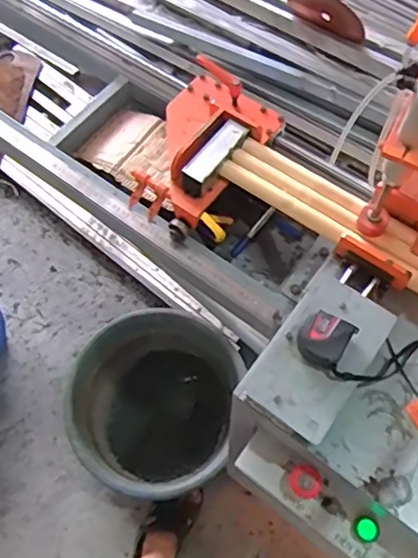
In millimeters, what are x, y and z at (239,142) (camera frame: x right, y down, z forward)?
(48, -216, 946)

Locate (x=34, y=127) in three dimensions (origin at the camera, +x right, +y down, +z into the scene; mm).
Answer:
(-605, -524, 2044)

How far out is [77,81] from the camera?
2.086m

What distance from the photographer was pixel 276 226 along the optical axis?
1.043 m

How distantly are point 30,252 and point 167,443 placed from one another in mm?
658

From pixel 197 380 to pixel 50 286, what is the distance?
1.618 ft

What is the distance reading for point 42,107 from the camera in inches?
80.87

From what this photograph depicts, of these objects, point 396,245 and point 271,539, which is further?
point 271,539

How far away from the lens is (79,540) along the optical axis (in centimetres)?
141.7

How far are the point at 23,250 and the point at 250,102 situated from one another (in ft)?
3.189

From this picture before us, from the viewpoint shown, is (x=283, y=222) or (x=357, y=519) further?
(x=283, y=222)

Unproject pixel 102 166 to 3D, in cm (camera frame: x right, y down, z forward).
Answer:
(-19.1, -20.1, 106.9)

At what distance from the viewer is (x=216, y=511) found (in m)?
1.403

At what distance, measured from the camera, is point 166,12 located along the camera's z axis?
2065mm

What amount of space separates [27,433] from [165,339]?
400 millimetres

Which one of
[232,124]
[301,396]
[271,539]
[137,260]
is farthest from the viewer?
[137,260]

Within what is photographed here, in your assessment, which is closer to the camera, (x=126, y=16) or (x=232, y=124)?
(x=232, y=124)

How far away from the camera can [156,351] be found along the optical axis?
151.8 cm

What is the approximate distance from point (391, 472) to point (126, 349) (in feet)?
2.764

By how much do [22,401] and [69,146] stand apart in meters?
0.720

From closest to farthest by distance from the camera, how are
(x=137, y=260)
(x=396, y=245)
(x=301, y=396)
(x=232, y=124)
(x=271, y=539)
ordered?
(x=301, y=396) → (x=396, y=245) → (x=232, y=124) → (x=271, y=539) → (x=137, y=260)

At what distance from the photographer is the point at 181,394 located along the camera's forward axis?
1.520m

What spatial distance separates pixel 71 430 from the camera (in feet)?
4.559
